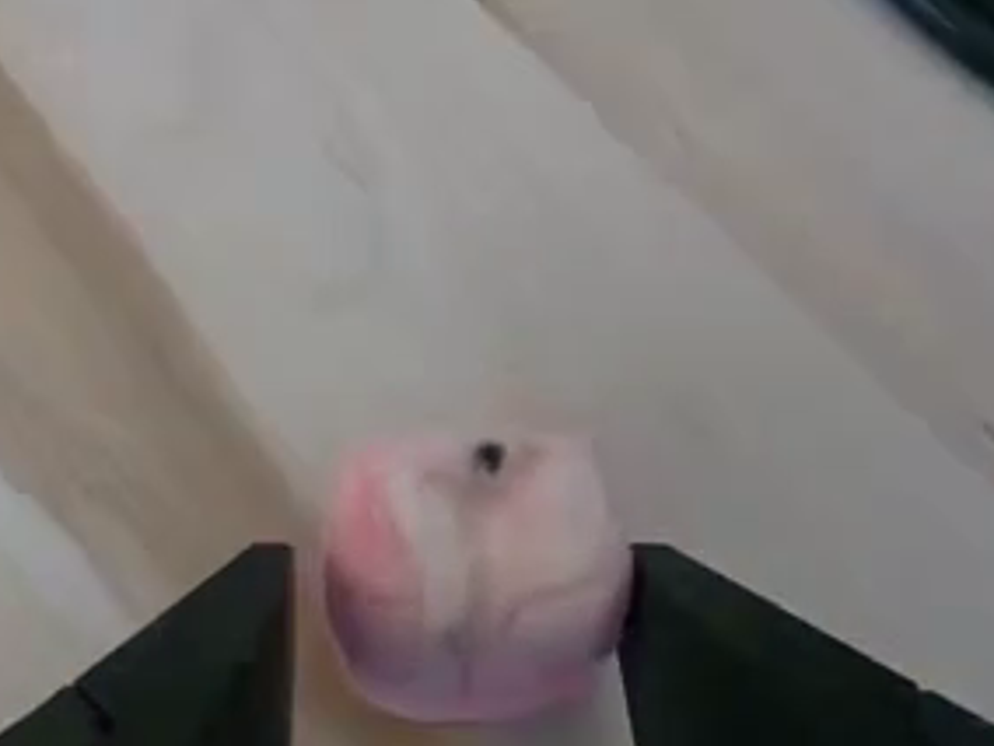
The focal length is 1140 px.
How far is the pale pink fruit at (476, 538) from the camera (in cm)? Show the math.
Actual span ≈ 2.6 cm
Endpoints: (476, 439), (476, 719)
Span in the image = 719 - 439 = 280 px
Distance from the camera = focal length × actual span / span in the image = 1140 × 2.6 / 280 = 10.6 cm
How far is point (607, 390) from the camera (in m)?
0.13
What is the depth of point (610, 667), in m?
0.12
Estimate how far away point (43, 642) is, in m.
0.12
